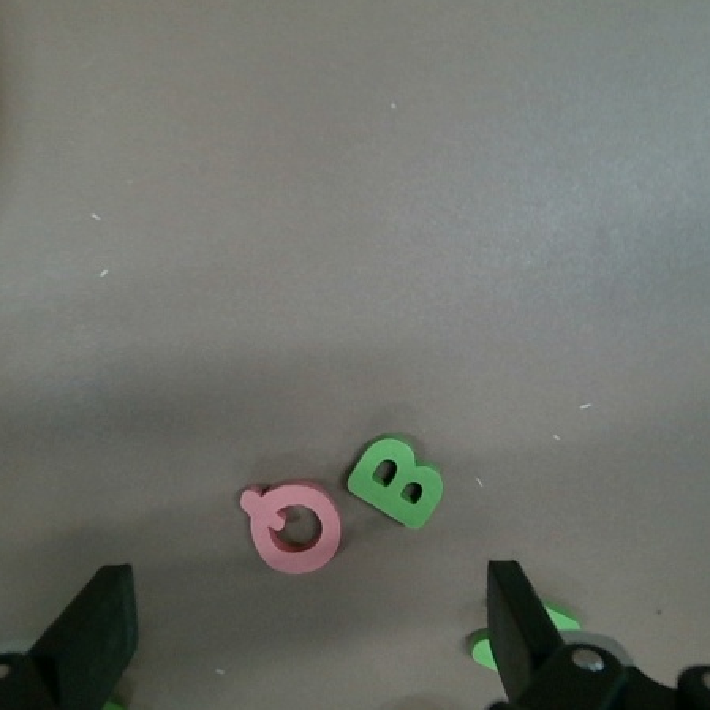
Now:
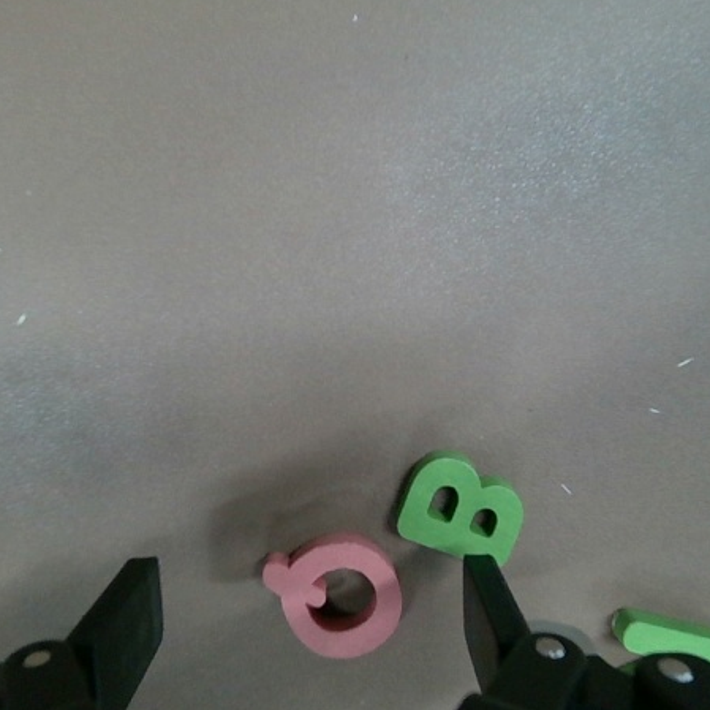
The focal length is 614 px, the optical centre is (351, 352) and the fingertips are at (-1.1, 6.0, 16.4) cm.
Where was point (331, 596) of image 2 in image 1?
[288, 524]
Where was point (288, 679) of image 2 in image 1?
[244, 583]
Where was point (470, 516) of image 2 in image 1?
[402, 486]
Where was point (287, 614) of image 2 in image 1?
[253, 531]
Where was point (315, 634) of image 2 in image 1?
[271, 551]
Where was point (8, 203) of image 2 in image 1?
[113, 186]
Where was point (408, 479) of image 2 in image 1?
[362, 449]
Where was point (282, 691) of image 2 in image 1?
[237, 591]
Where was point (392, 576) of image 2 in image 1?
[336, 518]
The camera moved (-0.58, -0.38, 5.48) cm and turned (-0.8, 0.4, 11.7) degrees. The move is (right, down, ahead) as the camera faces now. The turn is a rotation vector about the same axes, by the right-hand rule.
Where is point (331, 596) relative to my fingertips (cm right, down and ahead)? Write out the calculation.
Same point in image 1: (288, 524)
Lens distortion: small
Without the rotation = (288, 524) rotated by (0.8, -0.4, -11.7) degrees = (319, 525)
Shift in y = 525 - 596 = -71 px
Pixels from centre = 525 - 352 = 173 px
Depth = (focal length * move down - pixels from centre * move ahead) / shift = (614 * (-0.38) - 173 * 5.48) / (-71) = (-233.32 - 948.04) / (-71) = -1181.36 / (-71) = 16.6 cm
Right of the camera = (x - centre x) * depth / focal length = (331 - 351) * 16.6 / 614 = -0.5 cm
Down from the camera = (y - centre y) * depth / focal length = (596 - 352) * 16.6 / 614 = 6.6 cm
From the fingertips = (right, down, depth) - fingertips = (-0.5, 6.6, 16.6) - (-1.1, 6.0, 16.4) = (0.6, 0.6, 0.2) cm
Would closing now pinch that exact spot? yes
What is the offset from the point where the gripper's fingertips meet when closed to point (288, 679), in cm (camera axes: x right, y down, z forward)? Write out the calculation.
Same point in image 1: (244, 583)
Lens distortion: small
Without the rotation = (244, 583) rotated by (0.8, -0.4, -11.7) degrees = (288, 591)
Shift in y = 591 - 679 = -88 px
Pixels from centre = 591 - 352 = 239 px
Depth = (focal length * move down - pixels from centre * move ahead) / shift = (614 * (-0.38) - 239 * 5.48) / (-88) = (-233.32 - 1309.72) / (-88) = -1543.04 / (-88) = 17.5 cm
Right of the camera = (x - centre x) * depth / focal length = (288 - 351) * 17.5 / 614 = -1.8 cm
Down from the camera = (y - centre y) * depth / focal length = (679 - 352) * 17.5 / 614 = 9.3 cm
From the fingertips = (right, down, depth) - fingertips = (-1.8, 9.3, 17.5) - (-1.1, 6.0, 16.4) = (-0.7, 3.3, 1.1) cm
Would closing now pinch that exact spot? no
